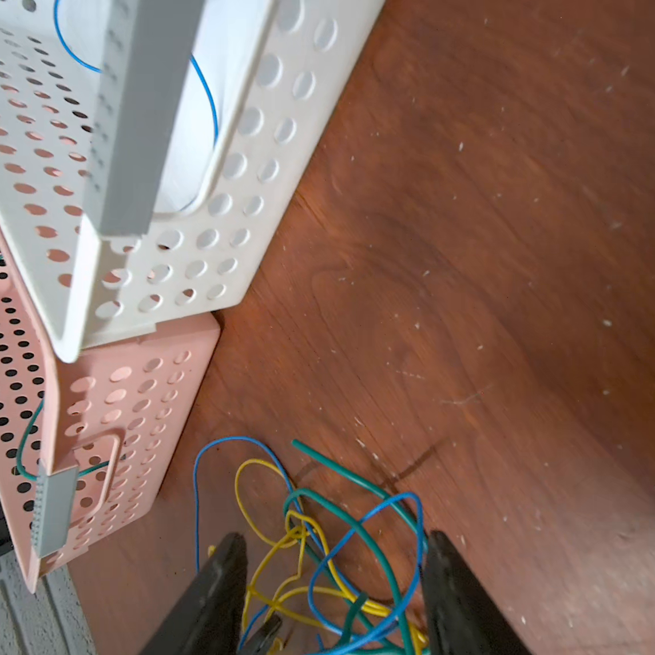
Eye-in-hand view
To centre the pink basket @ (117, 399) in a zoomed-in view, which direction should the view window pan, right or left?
left
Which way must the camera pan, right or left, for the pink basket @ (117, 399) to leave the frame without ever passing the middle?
right
